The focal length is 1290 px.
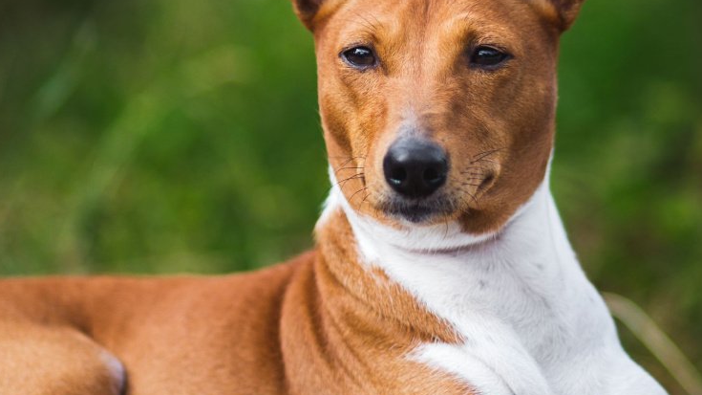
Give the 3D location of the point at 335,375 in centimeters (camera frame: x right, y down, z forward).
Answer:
(-4, 50, 361)

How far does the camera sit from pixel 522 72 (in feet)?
11.7

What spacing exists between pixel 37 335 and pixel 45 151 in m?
4.93

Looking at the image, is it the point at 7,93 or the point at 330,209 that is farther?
the point at 7,93

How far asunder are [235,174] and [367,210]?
11.9 feet

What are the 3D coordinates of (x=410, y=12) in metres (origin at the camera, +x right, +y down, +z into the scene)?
(0.16, -0.51, 3.60)

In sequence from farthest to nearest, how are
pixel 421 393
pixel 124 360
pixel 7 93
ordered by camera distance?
pixel 7 93 > pixel 124 360 > pixel 421 393

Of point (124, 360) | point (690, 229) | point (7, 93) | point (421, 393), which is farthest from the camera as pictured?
point (7, 93)

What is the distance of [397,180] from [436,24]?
53 cm

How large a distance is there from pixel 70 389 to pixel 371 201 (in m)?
1.07

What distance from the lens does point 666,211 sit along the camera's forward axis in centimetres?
631

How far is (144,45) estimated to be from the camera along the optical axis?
10.1 meters

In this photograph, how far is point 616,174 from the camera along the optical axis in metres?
6.98

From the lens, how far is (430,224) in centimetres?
341

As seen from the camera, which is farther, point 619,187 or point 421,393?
point 619,187

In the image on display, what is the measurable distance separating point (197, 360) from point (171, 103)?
3670 millimetres

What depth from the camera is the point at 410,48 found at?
11.6 ft

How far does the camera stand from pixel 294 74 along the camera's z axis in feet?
30.3

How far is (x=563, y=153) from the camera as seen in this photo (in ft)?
27.6

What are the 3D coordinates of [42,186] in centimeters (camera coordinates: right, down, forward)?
(-192, -6, 807)

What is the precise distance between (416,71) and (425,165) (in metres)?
0.36

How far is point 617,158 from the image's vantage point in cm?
709

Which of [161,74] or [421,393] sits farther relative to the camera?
[161,74]
